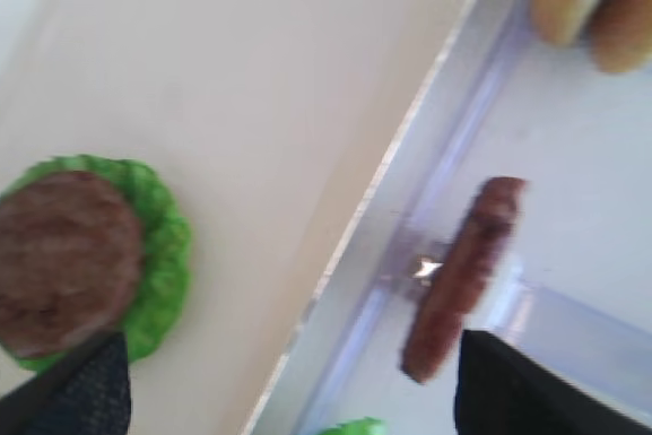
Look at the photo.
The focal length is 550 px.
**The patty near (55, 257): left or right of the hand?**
Left

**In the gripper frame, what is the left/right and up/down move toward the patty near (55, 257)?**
Left: 115 millimetres and down: 34 millimetres

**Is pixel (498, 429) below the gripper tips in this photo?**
Yes

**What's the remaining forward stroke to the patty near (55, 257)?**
148 millimetres

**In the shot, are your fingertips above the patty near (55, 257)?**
No

